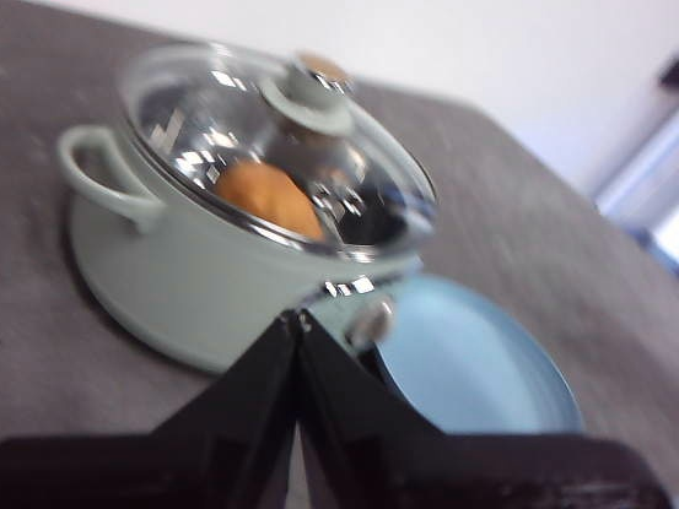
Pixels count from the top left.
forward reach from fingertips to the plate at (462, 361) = 29.5 cm.
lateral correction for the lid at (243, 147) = Left.
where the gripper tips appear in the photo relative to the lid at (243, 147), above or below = Below.
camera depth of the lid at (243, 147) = 44.3 cm.
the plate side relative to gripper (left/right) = Right.
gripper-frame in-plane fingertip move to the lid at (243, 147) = 4.1 cm left, 3.3 cm down.
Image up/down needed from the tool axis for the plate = Down.
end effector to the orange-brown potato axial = 25.9 cm.
